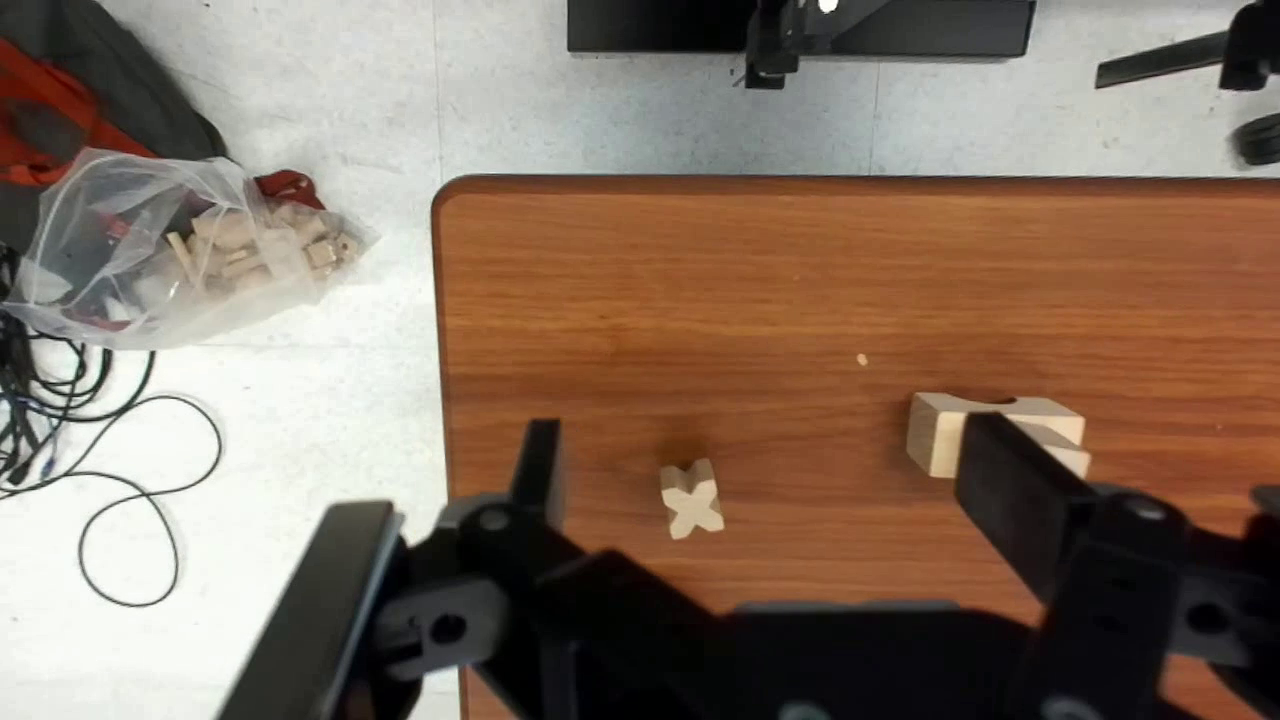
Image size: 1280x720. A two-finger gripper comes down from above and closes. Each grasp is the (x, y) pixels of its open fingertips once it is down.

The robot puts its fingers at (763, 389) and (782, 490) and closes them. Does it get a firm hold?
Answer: No

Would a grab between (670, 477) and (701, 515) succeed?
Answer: No

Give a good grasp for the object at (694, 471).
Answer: [[643, 502], [739, 482]]

